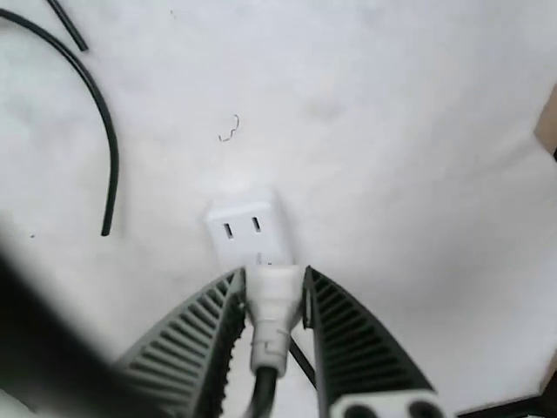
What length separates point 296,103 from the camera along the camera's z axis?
15.6 cm

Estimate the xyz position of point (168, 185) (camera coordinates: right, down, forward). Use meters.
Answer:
(-0.044, -0.009, 0.171)

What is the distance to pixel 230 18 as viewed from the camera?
0.14 m

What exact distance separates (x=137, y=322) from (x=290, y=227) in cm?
9.7

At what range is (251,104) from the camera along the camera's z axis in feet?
0.51

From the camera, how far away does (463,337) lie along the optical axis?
207mm

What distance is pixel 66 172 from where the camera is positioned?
0.553 feet

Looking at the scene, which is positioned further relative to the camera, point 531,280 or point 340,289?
point 531,280

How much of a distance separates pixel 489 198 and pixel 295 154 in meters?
0.09

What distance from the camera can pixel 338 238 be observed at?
183 millimetres

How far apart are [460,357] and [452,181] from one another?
10.4 centimetres

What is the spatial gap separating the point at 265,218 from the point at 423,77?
82mm

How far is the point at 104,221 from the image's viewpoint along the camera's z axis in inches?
6.86

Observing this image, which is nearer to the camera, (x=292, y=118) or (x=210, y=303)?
(x=210, y=303)

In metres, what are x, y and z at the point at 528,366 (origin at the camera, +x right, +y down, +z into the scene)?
(0.141, 0.088, 0.215)

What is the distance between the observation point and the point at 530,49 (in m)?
0.15

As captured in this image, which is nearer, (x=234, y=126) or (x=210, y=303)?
(x=210, y=303)

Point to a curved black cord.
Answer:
(108, 131)
